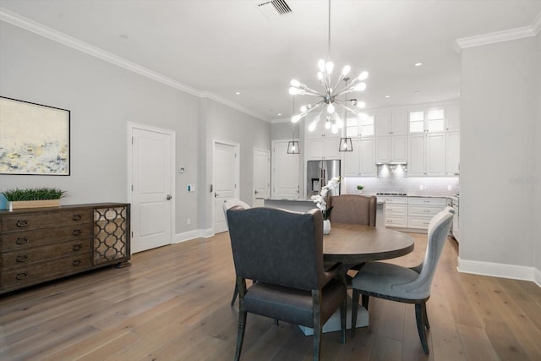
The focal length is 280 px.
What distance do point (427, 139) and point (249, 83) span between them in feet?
13.3

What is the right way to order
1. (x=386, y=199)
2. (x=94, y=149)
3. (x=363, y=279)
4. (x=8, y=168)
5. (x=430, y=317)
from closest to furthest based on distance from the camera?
(x=363, y=279), (x=430, y=317), (x=8, y=168), (x=94, y=149), (x=386, y=199)

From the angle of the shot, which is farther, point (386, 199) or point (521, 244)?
point (386, 199)

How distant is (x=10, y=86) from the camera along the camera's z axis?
3006 millimetres

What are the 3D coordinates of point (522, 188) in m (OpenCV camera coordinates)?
(3.00, 0.09, 3.33)

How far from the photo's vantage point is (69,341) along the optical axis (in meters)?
2.00

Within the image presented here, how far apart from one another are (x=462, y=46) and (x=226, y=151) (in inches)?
179

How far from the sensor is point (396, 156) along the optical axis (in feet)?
21.0

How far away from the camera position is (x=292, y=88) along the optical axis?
8.84 feet

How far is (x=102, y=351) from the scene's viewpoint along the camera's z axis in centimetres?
189

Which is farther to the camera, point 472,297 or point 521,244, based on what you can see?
point 521,244

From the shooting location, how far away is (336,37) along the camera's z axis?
339cm

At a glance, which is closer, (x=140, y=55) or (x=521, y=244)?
(x=521, y=244)

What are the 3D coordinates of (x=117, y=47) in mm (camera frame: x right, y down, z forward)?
(-2044, -1768, 3730)

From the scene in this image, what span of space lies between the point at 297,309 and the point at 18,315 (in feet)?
8.09

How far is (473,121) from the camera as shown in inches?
140

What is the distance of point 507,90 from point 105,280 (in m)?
5.29

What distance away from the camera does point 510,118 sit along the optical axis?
3.37 meters

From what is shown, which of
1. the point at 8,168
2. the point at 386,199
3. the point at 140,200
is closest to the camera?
the point at 8,168

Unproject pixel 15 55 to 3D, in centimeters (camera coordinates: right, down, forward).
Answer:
(-277, -136, 304)

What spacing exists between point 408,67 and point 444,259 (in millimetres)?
2950

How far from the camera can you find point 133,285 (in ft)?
10.2

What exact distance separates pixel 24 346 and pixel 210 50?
3561mm
